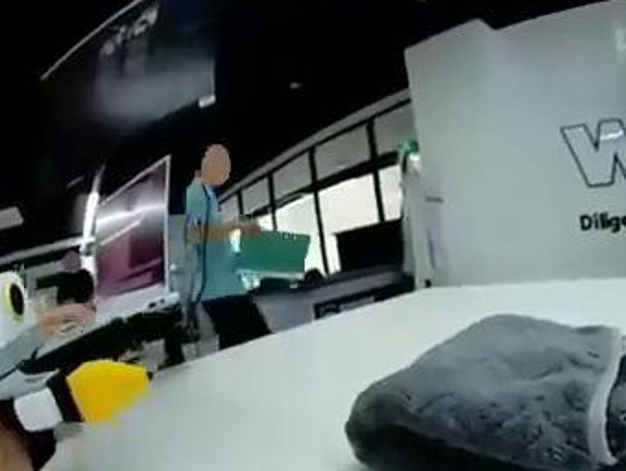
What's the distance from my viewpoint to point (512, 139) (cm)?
Its depth is about 249.5 cm.
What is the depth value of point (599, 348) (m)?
0.180 m from the camera.
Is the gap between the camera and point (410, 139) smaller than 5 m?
yep
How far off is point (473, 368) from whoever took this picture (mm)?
202 mm or so.
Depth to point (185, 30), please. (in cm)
The depth is 62.6 cm.
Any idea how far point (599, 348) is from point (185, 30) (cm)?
Straight line: 75.9 cm.
